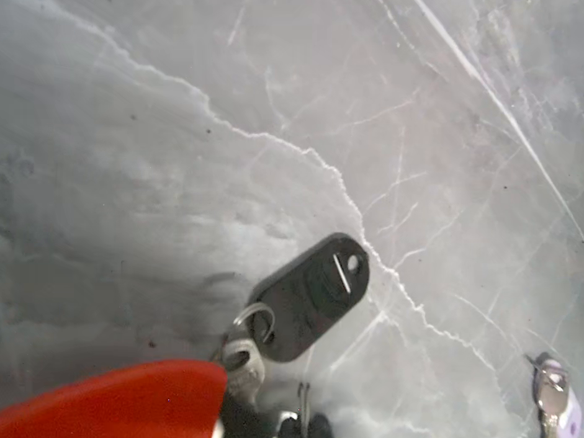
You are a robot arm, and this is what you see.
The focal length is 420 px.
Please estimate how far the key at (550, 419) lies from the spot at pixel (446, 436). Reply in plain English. The distance separating the key at (550, 419) and the spot at pixel (446, 436) is roughly 76 mm.
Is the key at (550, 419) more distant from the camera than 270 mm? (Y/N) N.
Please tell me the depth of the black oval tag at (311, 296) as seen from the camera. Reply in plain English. Along the camera's viewing axis, the black oval tag at (311, 296) is 131 mm out.
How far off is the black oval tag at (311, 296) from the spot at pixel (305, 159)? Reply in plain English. The spot at pixel (305, 159) and the black oval tag at (311, 296) are 41 mm apart.
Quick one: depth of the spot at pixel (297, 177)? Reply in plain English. The spot at pixel (297, 177) lies at roughly 134 mm from the camera.
